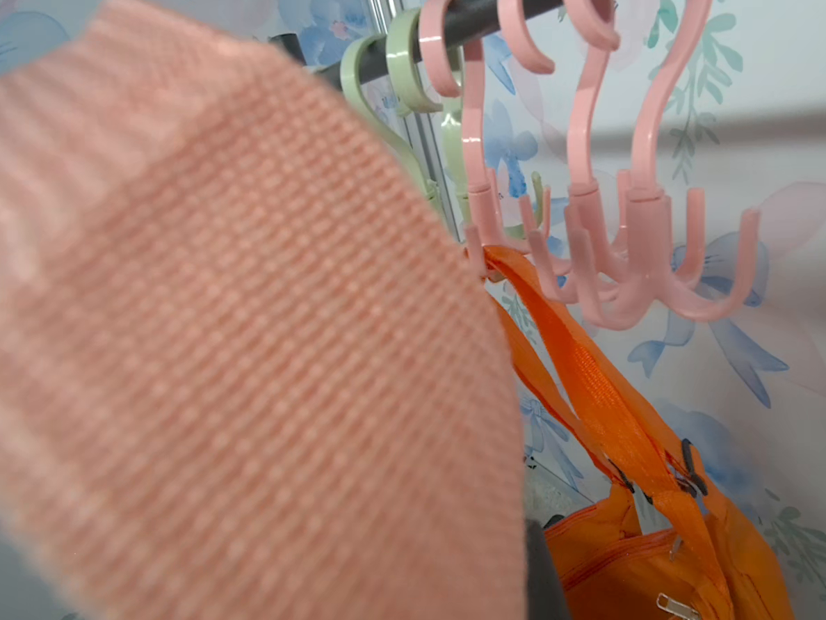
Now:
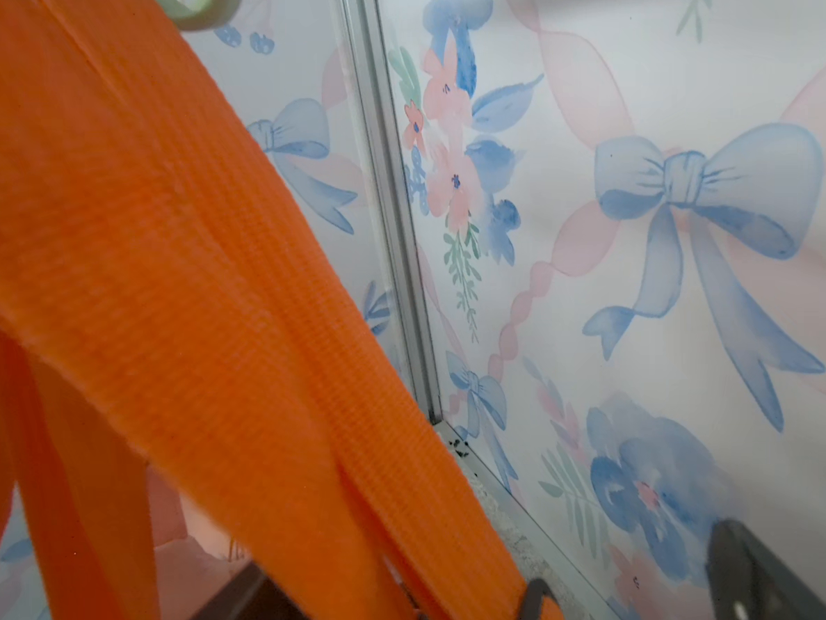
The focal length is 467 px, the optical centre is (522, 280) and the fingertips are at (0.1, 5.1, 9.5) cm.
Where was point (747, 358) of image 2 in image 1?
[743, 365]
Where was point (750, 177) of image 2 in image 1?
[728, 260]
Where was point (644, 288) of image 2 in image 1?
[670, 328]
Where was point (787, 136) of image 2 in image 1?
[746, 240]
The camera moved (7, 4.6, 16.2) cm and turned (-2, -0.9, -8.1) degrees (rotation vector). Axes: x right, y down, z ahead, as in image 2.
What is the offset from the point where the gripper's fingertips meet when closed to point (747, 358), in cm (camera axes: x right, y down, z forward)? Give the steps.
In image 1: (743, 365)
Lens distortion: small, but non-square pixels can throw off triangulation
Depth ≈ 26.8 cm
Right of the camera ≈ 13.0 cm
Down from the camera ≈ 4.1 cm
Offset = (right, down, depth) − fingertips = (13.0, 4.1, 26.8) − (0.1, 5.1, 9.5) = (12.9, -1.0, 17.3) cm
Between the fingers? no
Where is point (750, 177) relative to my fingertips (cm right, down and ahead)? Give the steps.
In image 1: (728, 260)
Lens distortion: small
Without the rotation = (728, 260) rotated by (2, 0.9, 8.1) degrees = (739, 274)
Disparity in y = 274 − 177 = 97 px
Pixels from centre = 274 − 280 = -6 px
Depth = (focal length × move down − pixels from centre × move ahead) / disparity = (467 × 4.6 − (-6) × 16.2) / 97 = (2148.2 − (-97.2)) / 97 = 2245.4 / 97 = 23.1 cm
Right of the camera ≈ 11.4 cm
Down from the camera ≈ -4.8 cm
Offset = (right, down, depth) − fingertips = (11.4, -4.8, 23.1) − (0.1, 5.1, 9.5) = (11.3, -9.9, 13.6) cm
Between the fingers? no
